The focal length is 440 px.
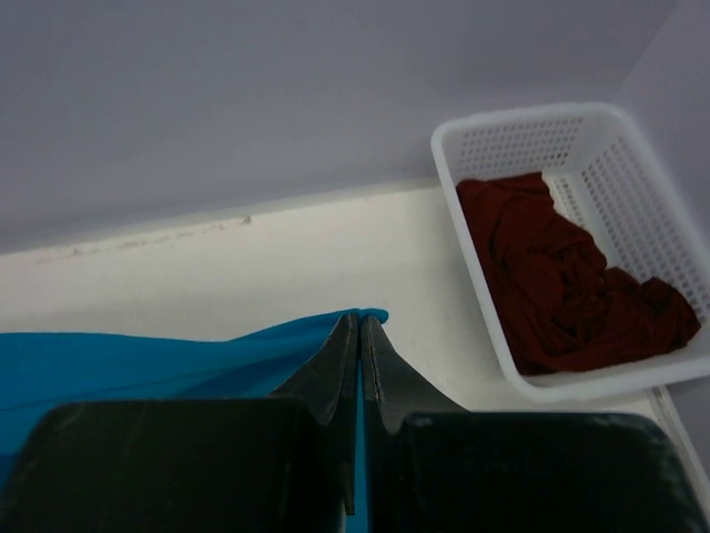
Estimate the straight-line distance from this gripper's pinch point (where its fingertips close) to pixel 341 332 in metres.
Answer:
0.025

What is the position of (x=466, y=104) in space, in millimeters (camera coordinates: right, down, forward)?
(126, -206, 532)

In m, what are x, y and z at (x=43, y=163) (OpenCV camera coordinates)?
(-0.364, -0.125, 0.490)

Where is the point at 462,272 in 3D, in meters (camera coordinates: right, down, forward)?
(0.129, -0.001, 0.572)

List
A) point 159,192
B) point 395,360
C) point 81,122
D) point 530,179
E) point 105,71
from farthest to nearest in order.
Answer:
point 530,179, point 159,192, point 81,122, point 105,71, point 395,360

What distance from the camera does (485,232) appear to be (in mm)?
551

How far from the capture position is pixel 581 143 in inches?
23.38

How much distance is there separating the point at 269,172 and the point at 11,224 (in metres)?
0.349

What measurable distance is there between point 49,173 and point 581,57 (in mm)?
634

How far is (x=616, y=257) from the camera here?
1.875 ft

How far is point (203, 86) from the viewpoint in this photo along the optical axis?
17.33 inches

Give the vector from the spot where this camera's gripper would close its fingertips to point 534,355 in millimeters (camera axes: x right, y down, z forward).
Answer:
(180, 69, 307)

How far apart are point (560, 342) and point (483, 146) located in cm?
26.6

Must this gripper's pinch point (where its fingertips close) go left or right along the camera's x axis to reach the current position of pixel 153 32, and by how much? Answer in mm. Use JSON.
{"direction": "left", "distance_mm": 185}

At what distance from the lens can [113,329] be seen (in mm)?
538

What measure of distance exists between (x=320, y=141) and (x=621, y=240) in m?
0.411

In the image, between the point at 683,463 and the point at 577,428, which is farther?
the point at 683,463

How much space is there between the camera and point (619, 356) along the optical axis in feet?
1.534

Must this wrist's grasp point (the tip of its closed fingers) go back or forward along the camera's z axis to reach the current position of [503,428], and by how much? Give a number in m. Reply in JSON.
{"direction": "back", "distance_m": 0.117}

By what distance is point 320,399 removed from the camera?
0.079 metres

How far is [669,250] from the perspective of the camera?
1.658ft

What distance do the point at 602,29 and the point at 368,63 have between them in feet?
0.854

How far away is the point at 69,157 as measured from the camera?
1.604 ft

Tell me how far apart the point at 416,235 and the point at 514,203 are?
5.39 inches

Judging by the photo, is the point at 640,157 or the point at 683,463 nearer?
the point at 683,463

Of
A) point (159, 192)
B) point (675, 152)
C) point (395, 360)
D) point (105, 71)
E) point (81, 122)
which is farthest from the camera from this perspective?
point (159, 192)

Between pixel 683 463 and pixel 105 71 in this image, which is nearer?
pixel 105 71
